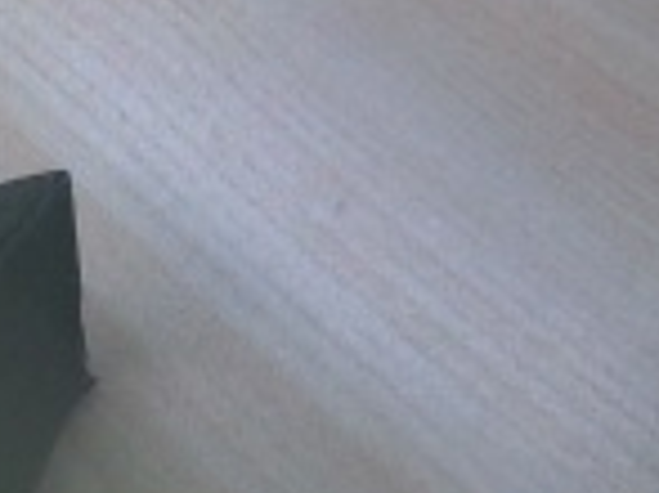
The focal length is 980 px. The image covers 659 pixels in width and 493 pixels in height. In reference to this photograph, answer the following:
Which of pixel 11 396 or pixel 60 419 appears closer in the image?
pixel 11 396

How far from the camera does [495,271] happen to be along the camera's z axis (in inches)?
4.34

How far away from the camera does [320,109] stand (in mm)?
119

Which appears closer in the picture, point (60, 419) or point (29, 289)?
point (29, 289)

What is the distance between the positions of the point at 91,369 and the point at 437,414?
3.8 centimetres

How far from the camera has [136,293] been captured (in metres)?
0.11

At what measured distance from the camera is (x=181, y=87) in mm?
121

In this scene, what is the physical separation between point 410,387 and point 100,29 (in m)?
0.06

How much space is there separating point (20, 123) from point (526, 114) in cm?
6.2

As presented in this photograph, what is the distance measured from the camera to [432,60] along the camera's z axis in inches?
4.75

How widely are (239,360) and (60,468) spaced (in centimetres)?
2.2

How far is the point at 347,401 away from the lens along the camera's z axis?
106 millimetres

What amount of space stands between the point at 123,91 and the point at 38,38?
1.5 cm

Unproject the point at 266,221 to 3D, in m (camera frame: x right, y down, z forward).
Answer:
(-0.007, -0.003, 0.114)

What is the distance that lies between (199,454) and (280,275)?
0.02m

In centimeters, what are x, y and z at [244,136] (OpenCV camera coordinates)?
(-1.0, -1.4, 11.8)

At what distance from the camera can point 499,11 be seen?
0.402ft

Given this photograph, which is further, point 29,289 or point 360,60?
point 360,60

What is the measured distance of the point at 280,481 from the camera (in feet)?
0.34

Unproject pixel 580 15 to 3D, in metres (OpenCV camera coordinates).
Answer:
(0.032, -0.030, 0.122)

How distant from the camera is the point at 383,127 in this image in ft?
0.39
